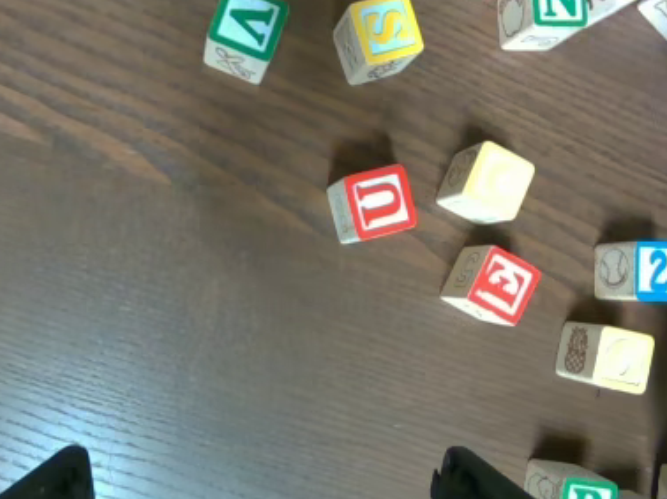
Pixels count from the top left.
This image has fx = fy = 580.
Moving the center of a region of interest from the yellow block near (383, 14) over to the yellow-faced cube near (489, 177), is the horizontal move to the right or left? right
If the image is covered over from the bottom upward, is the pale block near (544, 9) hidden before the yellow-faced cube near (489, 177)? no
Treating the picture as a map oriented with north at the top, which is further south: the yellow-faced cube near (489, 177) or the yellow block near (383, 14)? the yellow-faced cube
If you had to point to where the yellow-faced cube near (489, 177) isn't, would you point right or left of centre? left
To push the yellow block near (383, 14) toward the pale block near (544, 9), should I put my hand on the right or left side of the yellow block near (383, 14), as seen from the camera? left
